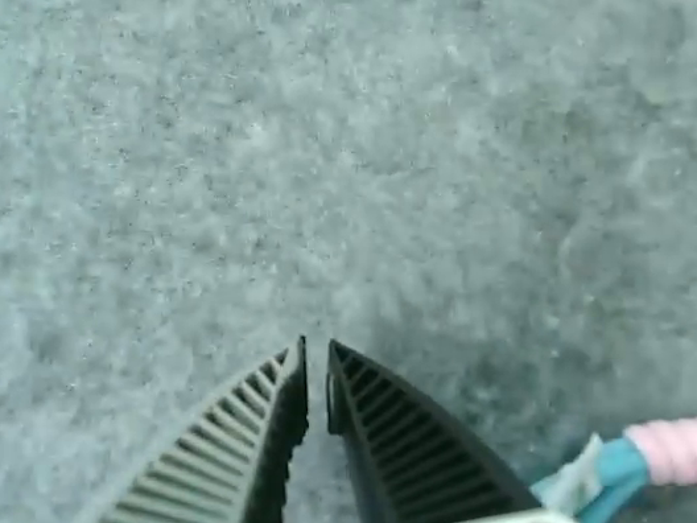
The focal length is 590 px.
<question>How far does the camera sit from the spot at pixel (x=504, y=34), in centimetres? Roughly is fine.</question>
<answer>Around 19 cm.</answer>
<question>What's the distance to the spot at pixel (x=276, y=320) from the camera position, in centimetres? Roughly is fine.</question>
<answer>Around 16 cm.</answer>
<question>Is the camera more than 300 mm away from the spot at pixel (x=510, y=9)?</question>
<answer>No.</answer>
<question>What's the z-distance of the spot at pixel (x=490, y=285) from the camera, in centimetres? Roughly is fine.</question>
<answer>Around 16 cm.</answer>
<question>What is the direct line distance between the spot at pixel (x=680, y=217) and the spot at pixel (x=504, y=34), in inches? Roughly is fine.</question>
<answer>Around 3 in.</answer>
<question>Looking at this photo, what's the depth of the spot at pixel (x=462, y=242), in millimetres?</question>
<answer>Around 163 mm.</answer>
